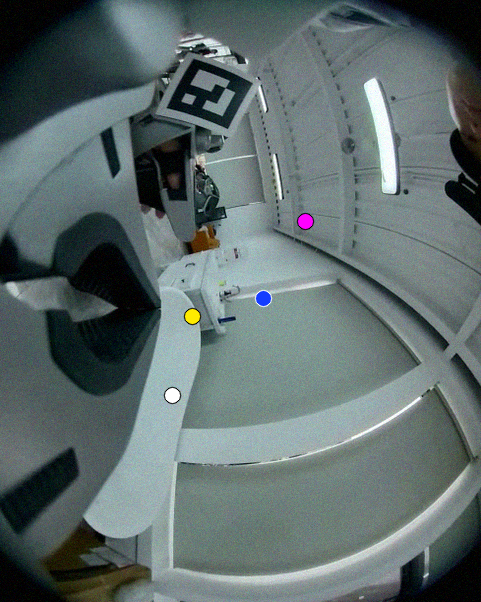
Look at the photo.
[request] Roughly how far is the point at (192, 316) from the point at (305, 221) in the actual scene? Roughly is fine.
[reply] 3.6m
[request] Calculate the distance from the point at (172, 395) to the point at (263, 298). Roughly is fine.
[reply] 1.6m
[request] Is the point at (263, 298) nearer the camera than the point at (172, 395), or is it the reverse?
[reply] the point at (172, 395)
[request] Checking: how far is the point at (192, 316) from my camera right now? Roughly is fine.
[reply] 1.1m
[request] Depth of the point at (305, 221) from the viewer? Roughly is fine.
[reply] 3.3m
